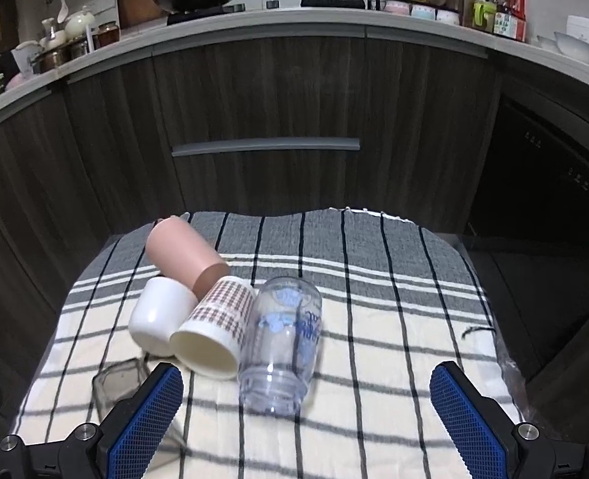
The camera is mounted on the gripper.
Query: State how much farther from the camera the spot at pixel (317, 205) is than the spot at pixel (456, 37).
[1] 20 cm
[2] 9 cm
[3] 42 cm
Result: [3]
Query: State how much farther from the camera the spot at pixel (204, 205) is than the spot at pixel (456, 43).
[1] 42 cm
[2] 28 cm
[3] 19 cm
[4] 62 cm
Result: [1]
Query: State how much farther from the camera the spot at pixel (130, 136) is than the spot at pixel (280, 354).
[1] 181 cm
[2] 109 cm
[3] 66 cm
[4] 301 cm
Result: [3]
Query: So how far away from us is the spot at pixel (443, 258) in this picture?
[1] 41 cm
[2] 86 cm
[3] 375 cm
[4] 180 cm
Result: [1]
